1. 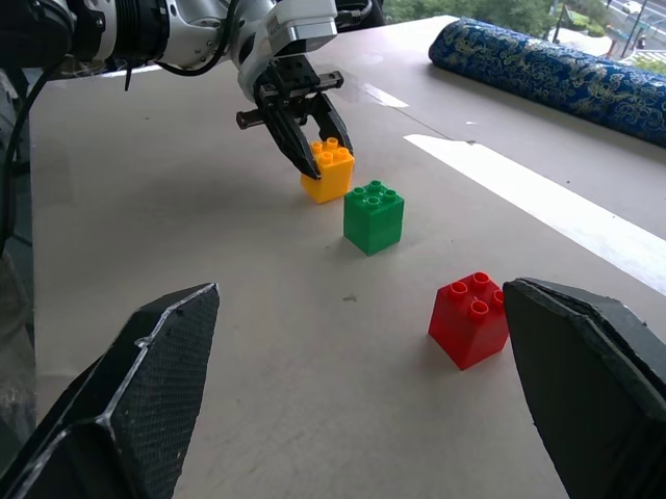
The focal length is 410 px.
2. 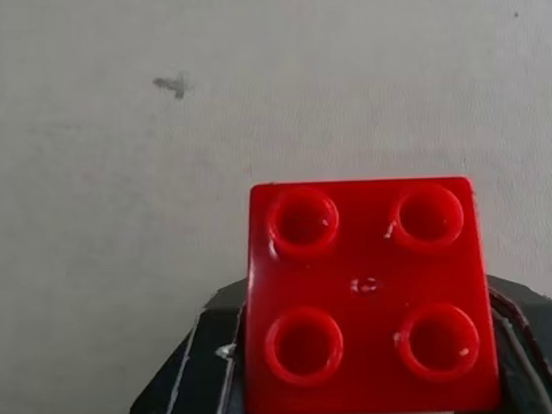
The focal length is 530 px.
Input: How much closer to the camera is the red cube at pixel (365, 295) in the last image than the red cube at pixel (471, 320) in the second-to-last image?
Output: 5.0 inches.
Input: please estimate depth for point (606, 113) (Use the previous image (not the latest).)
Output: 16.2 inches.
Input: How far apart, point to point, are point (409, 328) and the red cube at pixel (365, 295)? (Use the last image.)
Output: 0.3 inches.
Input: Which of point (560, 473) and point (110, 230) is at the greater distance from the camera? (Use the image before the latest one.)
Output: Point (110, 230).
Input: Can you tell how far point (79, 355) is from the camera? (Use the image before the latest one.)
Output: 8.9 inches.
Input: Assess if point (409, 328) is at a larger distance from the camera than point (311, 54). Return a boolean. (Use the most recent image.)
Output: False
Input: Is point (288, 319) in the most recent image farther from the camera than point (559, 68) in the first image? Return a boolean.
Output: False
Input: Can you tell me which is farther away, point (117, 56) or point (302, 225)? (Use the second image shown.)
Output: Point (117, 56).
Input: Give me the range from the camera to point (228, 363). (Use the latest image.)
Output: 2.7 inches.
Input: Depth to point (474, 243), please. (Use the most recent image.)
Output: 2.8 inches.
